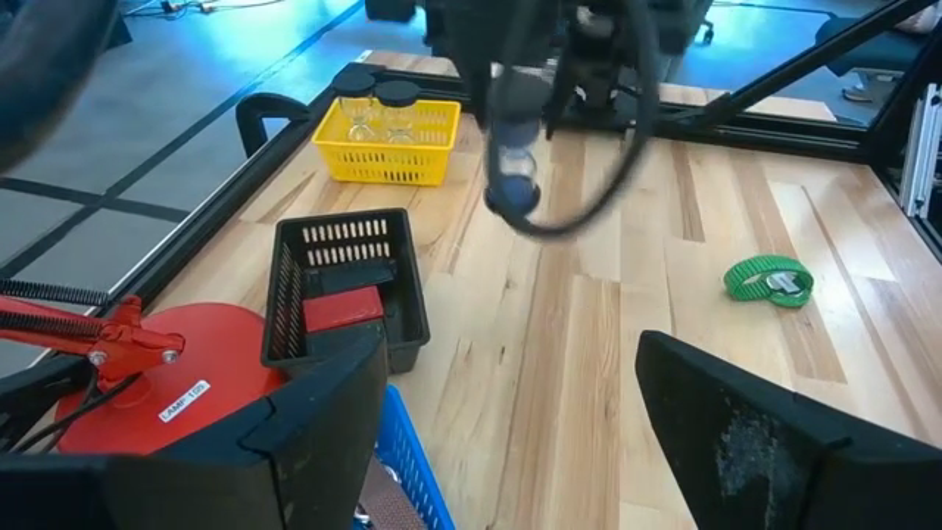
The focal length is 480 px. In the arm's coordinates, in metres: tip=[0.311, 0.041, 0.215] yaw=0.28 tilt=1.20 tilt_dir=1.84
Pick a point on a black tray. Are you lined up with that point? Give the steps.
Black tray: at (289, 312)
Where the gripper would land if lowered vertically: below the image
Gap right in the image ≈ -0.153 m
Gap up in the image ≈ 0.185 m
Image right, in the arm's axes = (cos(yaw), sin(yaw)) = (cos(0.28), sin(0.28)) = (0.961, 0.276)
Image up, in the arm's axes = (-sin(yaw), cos(yaw)) = (-0.276, 0.961)
Move = gap right × image right + gap up × image up = -0.153 × (0.961, 0.276) + 0.185 × (-0.276, 0.961) = (-0.198, 0.136) m
Target = tip + move = (0.311, 0.041) + (-0.198, 0.136) = (0.113, 0.177) m
Distance to move = √((-0.198)² + 0.136²) = 0.240 m
Lined up (within 0.02 m)? 0.240 ≥ 0.02, so no
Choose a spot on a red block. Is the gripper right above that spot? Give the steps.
Red block: at (342, 309)
Where the gripper would land if lowered vertically: below the image
Gap right in the image ≈ -0.117 m
Gap up in the image ≈ 0.202 m
Image right, in the arm's axes = (cos(yaw), sin(yaw)) = (cos(0.28), sin(0.28)) = (0.961, 0.276)
Image up, in the arm's axes = (-sin(yaw), cos(yaw)) = (-0.276, 0.961)
Move = gap right × image right + gap up × image up = -0.117 × (0.961, 0.276) + 0.202 × (-0.276, 0.961) = (-0.168, 0.162) m
Target = tip + move = (0.311, 0.041) + (-0.168, 0.162) = (0.143, 0.203) m
Distance to move = √((-0.168)² + 0.162²) = 0.233 m
Lined up (within 0.02 m)? 0.233 ≥ 0.02, so no
